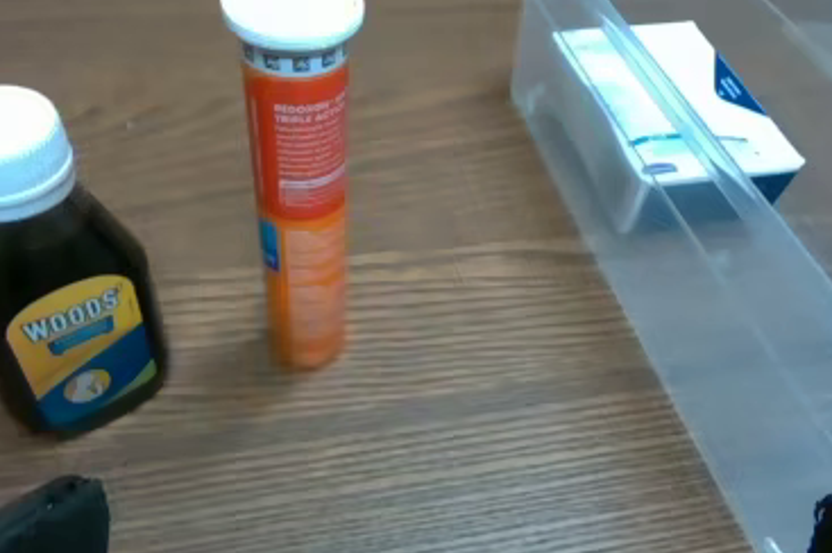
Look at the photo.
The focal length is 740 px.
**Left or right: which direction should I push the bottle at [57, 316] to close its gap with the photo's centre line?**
right

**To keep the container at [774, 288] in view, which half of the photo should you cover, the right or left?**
left

